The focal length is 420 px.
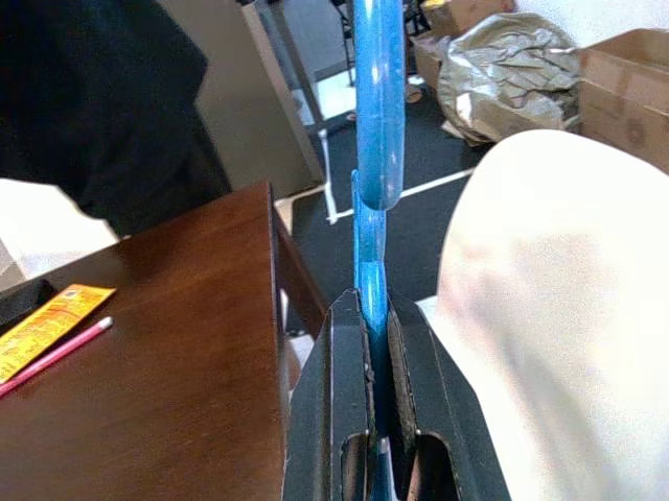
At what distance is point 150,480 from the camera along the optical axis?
27.2 cm

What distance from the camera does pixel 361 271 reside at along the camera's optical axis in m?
0.091

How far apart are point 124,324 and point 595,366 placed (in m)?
0.408

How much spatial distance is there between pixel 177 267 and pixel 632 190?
0.430m

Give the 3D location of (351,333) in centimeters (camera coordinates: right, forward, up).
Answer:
(0.3, 8.3, -1.8)

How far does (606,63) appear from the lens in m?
1.101

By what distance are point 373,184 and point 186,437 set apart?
281mm

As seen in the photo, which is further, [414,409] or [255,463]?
[255,463]

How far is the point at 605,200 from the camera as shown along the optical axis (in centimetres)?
22.3

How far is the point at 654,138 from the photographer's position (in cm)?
100.1

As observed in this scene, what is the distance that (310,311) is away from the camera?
2.097 ft

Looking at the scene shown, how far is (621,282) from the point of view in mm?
206

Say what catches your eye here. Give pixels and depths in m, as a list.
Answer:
- blue bar (379, 124): 0.077 m

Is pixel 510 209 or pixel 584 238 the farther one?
pixel 510 209

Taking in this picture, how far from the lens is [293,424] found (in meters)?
0.069

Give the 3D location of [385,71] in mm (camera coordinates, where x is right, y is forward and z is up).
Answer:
(9, 75, 30)

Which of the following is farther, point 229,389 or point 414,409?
point 229,389

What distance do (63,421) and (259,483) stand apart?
8.21 inches
